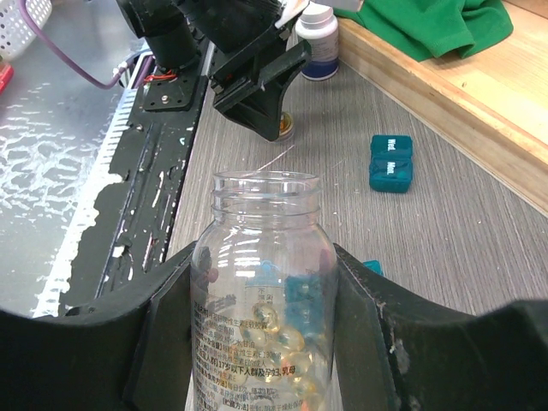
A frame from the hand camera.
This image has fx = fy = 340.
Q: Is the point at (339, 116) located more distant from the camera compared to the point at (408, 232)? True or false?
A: True.
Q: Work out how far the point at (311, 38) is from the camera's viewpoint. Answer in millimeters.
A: 388 mm.
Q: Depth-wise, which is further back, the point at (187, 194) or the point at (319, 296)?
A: The point at (187, 194).
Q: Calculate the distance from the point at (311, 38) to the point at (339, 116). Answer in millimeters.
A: 95 mm.
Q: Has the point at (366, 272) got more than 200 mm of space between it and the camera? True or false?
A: False.
